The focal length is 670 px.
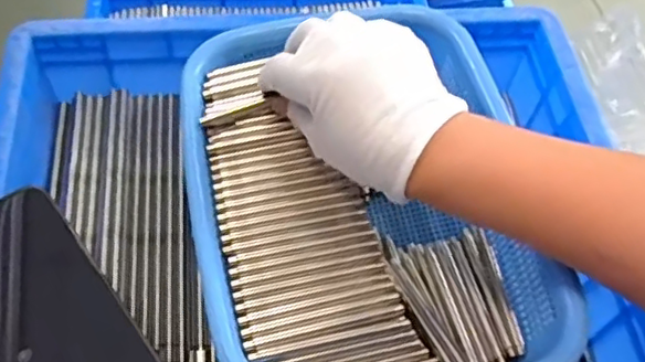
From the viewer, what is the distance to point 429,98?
395 mm

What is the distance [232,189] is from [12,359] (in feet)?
0.536

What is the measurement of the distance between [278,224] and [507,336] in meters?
0.158

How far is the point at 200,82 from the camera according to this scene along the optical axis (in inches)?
18.43

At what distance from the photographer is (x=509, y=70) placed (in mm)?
556

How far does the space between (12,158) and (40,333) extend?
136 millimetres

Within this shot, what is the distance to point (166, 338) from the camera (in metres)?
0.426

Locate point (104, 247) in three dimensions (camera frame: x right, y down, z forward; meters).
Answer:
(-0.149, 0.046, 0.449)

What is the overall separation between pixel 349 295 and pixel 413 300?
5.1cm

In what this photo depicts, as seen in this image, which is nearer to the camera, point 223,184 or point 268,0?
point 223,184

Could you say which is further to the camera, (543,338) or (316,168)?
(316,168)

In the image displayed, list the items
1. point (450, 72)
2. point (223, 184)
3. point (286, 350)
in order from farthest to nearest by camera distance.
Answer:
point (450, 72)
point (223, 184)
point (286, 350)

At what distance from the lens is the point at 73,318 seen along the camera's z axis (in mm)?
347

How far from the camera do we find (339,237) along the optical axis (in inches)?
16.37

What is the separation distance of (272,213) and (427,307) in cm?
11.4

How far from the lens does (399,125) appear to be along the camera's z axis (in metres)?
0.379

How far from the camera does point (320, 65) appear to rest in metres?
0.392

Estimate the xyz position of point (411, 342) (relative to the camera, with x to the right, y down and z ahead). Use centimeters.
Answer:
(5.1, 9.4, 38.6)

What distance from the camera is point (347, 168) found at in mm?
408

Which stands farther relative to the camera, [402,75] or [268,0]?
[268,0]

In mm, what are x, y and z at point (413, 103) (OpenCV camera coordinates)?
(52, -44, 389)

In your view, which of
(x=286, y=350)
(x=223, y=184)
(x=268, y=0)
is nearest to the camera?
(x=286, y=350)

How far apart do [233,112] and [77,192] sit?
5.15 inches
